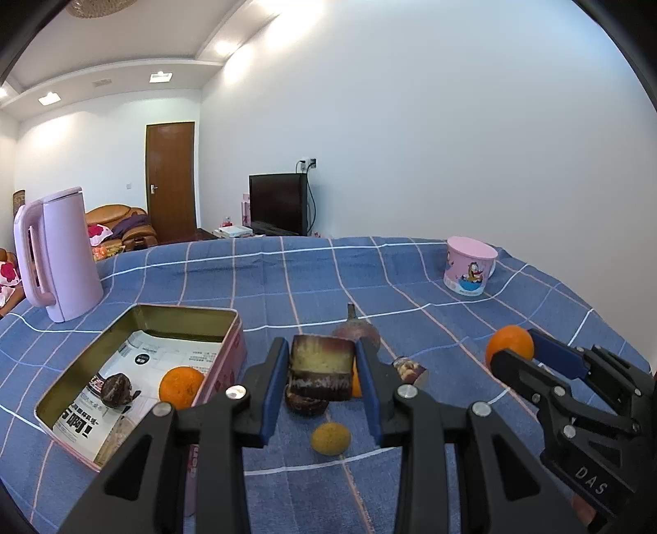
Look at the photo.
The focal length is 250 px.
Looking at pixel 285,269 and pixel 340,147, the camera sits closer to pixel 285,269.
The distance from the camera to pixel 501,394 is 0.18 m.
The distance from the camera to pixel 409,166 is 1.14 m.
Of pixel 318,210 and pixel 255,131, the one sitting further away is pixel 255,131.
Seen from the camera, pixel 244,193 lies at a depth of 2.52 m.
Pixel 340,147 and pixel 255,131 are 1.19 m apart.
